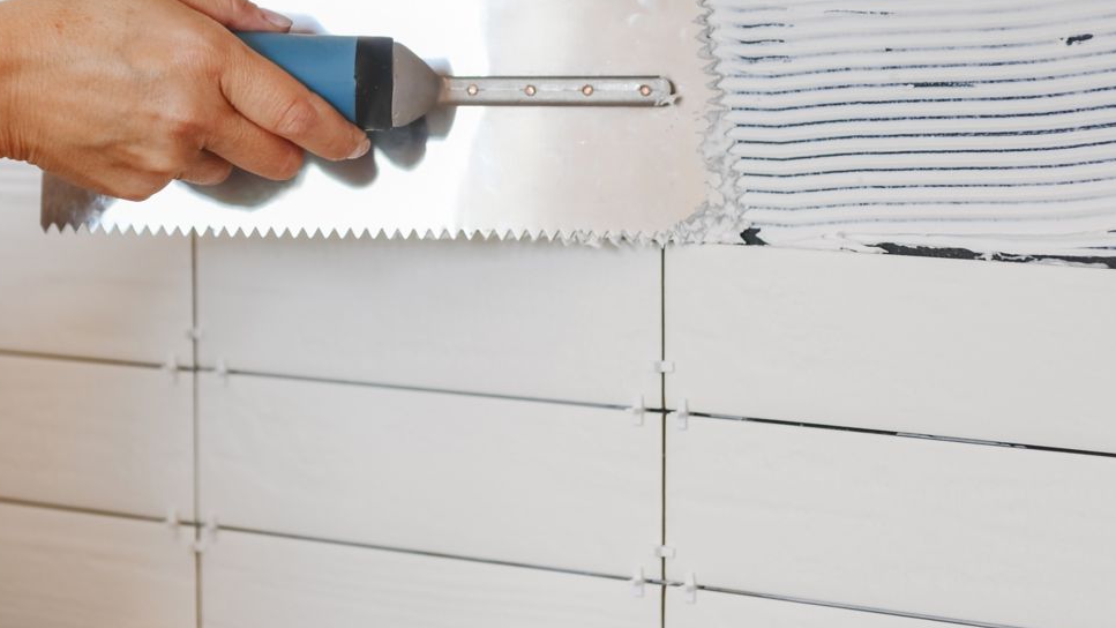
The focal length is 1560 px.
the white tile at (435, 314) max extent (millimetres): 208
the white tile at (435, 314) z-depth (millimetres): 708
